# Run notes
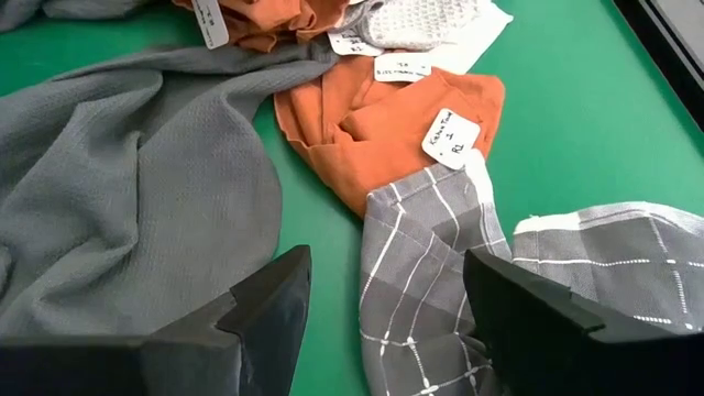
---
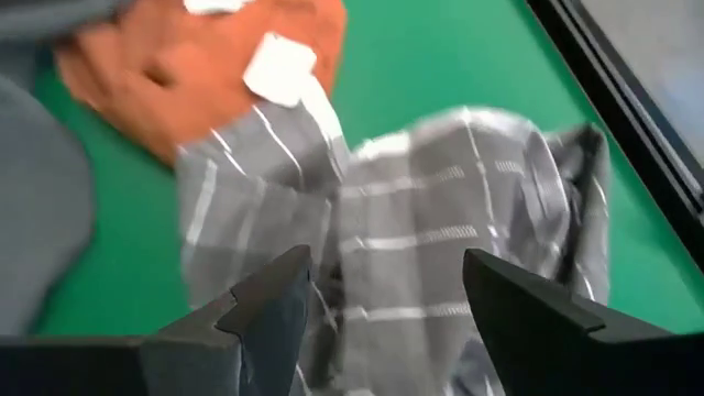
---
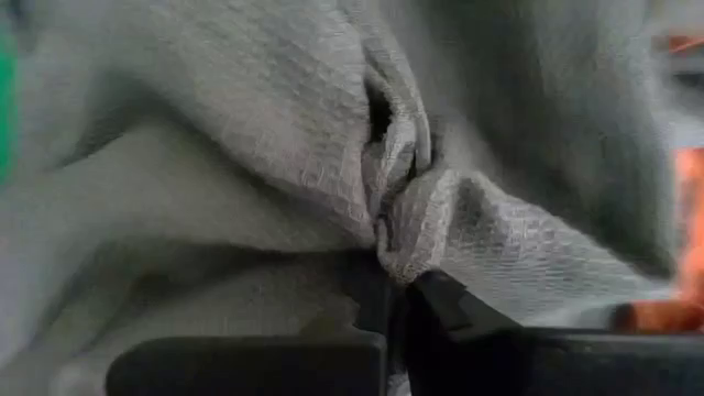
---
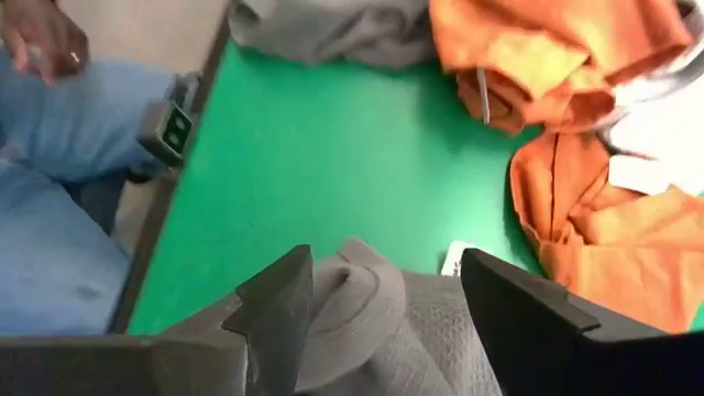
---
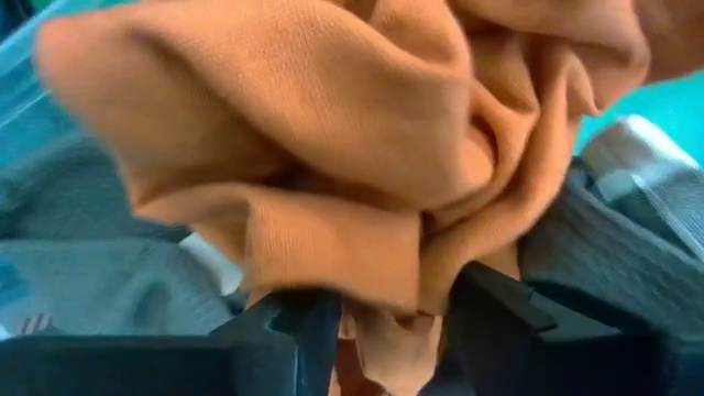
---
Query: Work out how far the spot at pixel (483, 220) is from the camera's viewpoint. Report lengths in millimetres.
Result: About 90mm
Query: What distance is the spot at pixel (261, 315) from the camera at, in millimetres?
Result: About 64mm
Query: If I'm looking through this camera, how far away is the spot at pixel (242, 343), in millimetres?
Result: About 39mm
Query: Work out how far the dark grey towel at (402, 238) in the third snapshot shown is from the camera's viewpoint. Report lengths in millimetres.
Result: About 93mm
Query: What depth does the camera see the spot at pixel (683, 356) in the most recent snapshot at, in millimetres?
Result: About 36mm
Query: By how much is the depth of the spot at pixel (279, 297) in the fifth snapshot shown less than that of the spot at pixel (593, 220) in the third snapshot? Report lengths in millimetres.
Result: 41mm
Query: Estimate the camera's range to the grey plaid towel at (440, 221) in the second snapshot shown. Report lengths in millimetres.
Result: About 153mm
